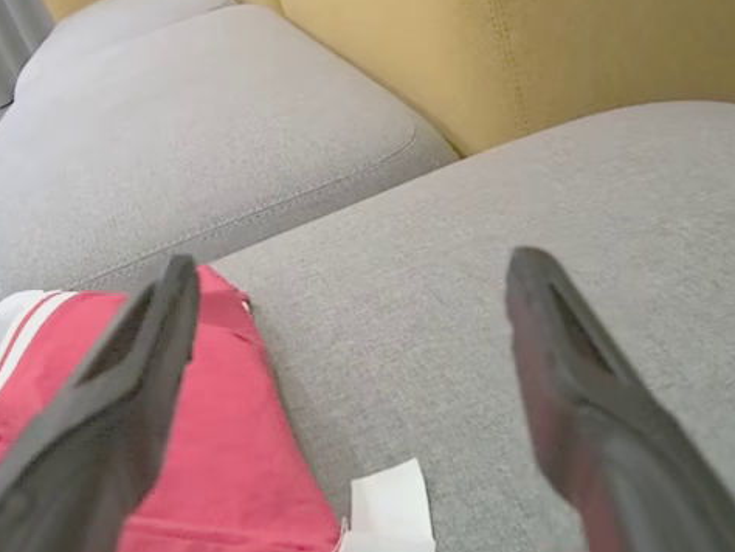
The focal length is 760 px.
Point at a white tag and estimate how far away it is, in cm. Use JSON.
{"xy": [385, 546], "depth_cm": 22.8}
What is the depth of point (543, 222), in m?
0.379
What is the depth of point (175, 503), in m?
0.235
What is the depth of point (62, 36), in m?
2.142
